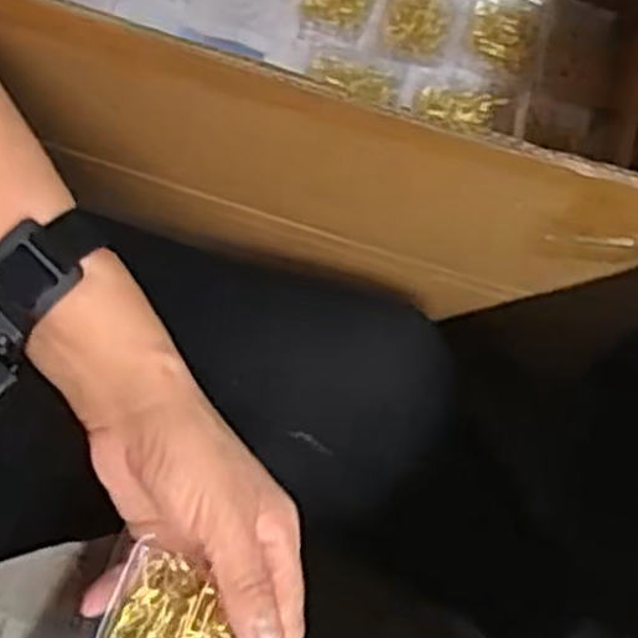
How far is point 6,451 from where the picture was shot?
0.49 meters

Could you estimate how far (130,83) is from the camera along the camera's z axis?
0.45 m

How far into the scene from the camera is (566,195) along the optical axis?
45.4 cm

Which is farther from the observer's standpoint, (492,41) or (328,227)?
(492,41)

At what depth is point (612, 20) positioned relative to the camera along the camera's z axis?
767mm

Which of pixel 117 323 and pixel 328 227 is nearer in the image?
pixel 117 323

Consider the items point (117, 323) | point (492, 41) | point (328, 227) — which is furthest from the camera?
point (492, 41)

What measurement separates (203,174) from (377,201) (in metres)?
0.10

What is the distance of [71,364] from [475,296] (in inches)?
10.70

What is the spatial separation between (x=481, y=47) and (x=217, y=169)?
1.043 feet

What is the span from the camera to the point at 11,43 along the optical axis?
1.466ft

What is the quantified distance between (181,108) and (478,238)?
0.17m

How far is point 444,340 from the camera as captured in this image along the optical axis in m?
0.63

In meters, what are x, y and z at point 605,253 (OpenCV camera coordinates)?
(0.141, -0.034, 0.495)

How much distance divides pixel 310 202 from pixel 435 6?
11.94 inches

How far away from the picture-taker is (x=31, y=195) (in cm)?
39.5

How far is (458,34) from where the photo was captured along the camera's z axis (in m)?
0.74

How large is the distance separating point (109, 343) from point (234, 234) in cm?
19.9

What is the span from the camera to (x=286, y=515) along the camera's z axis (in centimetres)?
41.6

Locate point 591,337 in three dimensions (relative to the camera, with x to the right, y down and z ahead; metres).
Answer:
(0.159, 0.009, 0.592)

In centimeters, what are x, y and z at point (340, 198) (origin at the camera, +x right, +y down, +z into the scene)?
(1.1, -6.4, 51.2)

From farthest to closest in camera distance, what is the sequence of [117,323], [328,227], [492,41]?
[492,41]
[328,227]
[117,323]
